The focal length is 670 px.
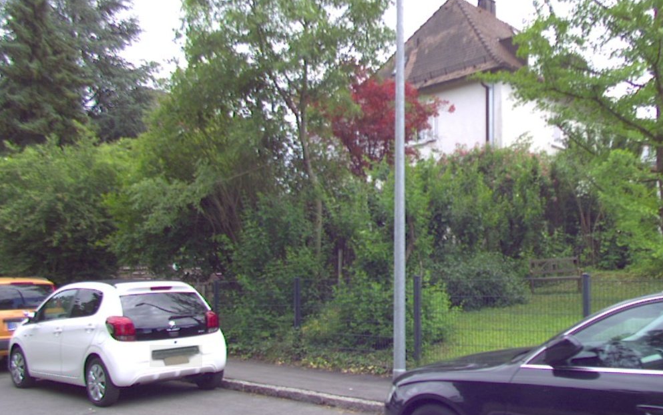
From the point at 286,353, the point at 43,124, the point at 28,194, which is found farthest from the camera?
the point at 43,124

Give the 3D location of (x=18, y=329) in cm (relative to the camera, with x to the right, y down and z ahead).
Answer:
(-428, 166, 975)

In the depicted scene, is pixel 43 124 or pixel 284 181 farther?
pixel 43 124

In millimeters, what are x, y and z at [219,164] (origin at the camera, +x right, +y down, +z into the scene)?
(-2330, -863, 14726)

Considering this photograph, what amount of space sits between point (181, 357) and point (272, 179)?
23.1 ft

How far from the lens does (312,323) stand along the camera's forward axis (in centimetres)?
1112

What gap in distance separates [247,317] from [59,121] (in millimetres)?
15566

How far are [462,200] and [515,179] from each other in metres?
5.13

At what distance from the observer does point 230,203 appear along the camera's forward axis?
16790 millimetres

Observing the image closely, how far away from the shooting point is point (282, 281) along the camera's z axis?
12.0 metres

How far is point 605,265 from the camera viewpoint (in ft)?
59.3

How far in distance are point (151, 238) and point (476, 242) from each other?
729 cm

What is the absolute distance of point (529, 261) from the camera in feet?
52.6

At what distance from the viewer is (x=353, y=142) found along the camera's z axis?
65.1 ft

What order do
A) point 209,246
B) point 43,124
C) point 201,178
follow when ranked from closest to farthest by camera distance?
point 201,178 < point 209,246 < point 43,124

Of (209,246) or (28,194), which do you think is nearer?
(209,246)

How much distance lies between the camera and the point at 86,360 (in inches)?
331

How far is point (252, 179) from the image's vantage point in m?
14.9

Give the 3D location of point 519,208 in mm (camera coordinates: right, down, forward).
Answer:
(5840, 11, 20154)

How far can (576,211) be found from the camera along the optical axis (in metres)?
20.2

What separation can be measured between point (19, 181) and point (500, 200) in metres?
13.4

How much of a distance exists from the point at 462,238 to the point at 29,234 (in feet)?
37.1

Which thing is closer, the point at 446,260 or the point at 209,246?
the point at 446,260
